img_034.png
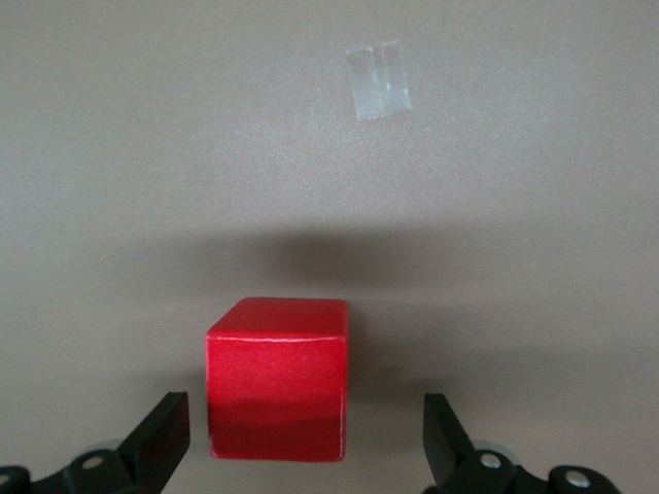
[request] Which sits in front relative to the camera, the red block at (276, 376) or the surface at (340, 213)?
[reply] The red block at (276, 376) is closest.
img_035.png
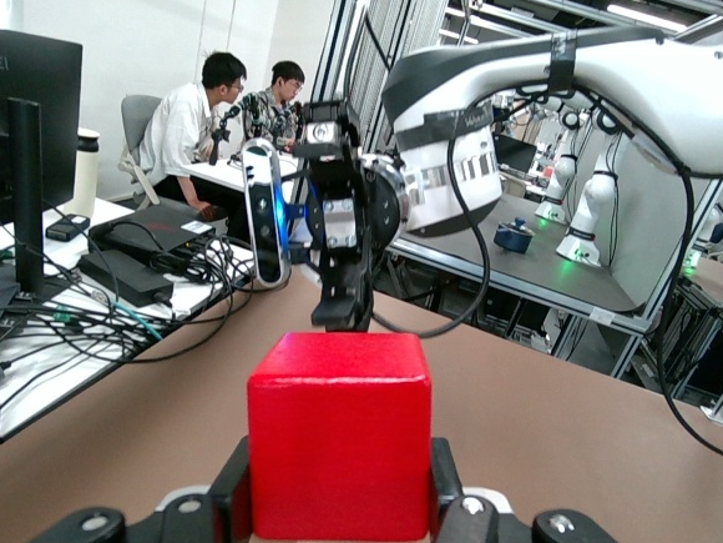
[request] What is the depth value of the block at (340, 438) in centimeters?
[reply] 12.7 centimeters from the camera.
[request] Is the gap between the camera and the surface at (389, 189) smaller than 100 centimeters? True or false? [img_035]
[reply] True.
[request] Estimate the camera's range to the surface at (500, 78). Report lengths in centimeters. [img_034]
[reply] The camera is 16.8 centimeters from the surface at (500, 78).
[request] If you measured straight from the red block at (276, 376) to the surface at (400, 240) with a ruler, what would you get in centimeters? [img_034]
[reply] Somewhere around 8.1 centimeters.
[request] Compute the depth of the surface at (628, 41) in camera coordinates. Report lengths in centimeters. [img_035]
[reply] About 41.1 centimeters from the camera.
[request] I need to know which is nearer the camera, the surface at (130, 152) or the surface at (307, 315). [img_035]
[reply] The nearer one is the surface at (307, 315).
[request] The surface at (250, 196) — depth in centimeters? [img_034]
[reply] Approximately 17.7 centimeters.
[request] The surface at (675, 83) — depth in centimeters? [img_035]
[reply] I'd estimate 40.0 centimeters.
